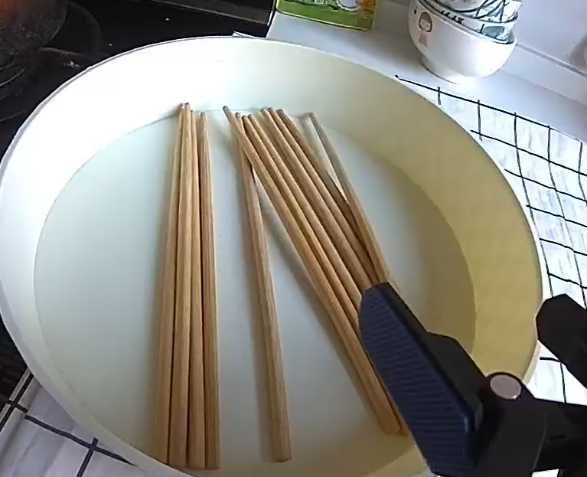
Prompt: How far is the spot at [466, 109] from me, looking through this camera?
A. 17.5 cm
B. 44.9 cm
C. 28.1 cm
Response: B.

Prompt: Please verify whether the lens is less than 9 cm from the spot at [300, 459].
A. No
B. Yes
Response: A.

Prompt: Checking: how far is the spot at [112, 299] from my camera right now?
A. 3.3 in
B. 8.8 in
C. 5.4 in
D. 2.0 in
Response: B.

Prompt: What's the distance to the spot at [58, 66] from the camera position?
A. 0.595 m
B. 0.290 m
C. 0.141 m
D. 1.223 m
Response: B.

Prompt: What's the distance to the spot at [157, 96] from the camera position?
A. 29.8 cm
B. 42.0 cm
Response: A.

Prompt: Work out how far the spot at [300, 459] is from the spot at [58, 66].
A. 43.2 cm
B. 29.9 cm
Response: B.

